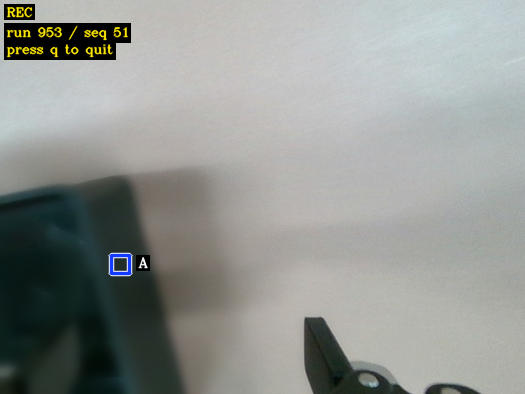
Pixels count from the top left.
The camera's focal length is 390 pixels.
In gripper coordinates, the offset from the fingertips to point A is 4.7 centimeters to the left, 0.5 centimeters up and 6.9 centimeters forward.
